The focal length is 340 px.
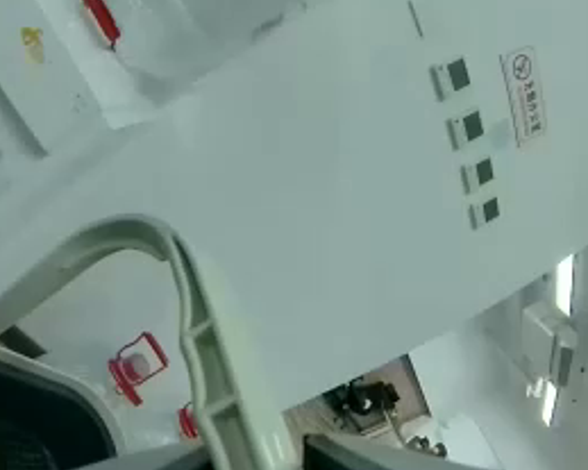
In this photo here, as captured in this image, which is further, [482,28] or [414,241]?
[414,241]

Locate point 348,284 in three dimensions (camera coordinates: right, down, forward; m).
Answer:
(0.151, 0.137, 0.934)

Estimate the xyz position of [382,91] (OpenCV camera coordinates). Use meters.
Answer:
(0.197, -0.317, 0.729)

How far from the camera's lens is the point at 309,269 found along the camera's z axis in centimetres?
88.6

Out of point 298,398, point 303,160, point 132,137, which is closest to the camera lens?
point 132,137

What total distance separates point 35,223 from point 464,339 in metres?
5.21

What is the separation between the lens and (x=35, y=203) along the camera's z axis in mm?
648

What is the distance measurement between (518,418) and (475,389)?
0.86 metres

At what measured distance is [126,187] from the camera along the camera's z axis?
0.70 m

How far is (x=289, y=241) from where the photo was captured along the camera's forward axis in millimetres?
840

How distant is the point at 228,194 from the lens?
2.490 feet

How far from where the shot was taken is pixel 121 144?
2.166ft

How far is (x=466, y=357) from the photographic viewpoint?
4.76 metres

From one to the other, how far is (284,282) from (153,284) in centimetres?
34.2

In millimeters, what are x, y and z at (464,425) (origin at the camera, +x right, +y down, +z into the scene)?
(2956, 3175, 5031)

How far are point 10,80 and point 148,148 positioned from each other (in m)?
0.36

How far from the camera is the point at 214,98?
66.7 centimetres

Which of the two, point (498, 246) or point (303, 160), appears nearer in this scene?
point (303, 160)

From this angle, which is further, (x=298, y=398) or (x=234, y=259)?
(x=298, y=398)

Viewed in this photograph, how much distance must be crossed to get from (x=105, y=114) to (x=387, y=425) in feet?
19.14

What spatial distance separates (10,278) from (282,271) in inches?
28.58

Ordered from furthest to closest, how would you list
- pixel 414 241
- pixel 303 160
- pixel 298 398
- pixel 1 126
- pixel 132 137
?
1. pixel 298 398
2. pixel 414 241
3. pixel 303 160
4. pixel 132 137
5. pixel 1 126

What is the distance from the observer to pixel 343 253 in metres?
0.89
